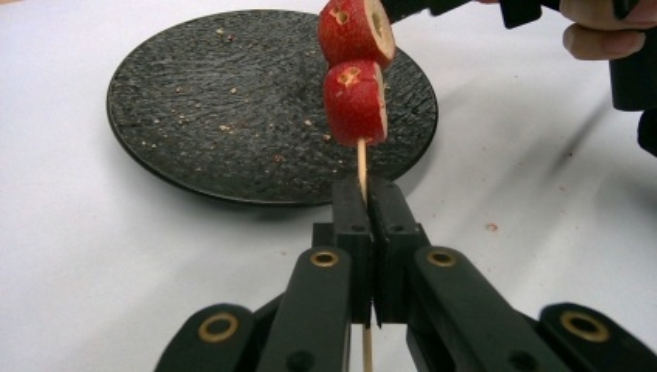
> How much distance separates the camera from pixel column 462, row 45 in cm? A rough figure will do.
33 centimetres
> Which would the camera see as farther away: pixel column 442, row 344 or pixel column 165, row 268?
pixel column 165, row 268
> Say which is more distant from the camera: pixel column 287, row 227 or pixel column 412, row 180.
pixel column 412, row 180
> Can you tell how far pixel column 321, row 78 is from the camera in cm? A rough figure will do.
25 centimetres
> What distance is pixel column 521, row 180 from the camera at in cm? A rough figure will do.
22 centimetres
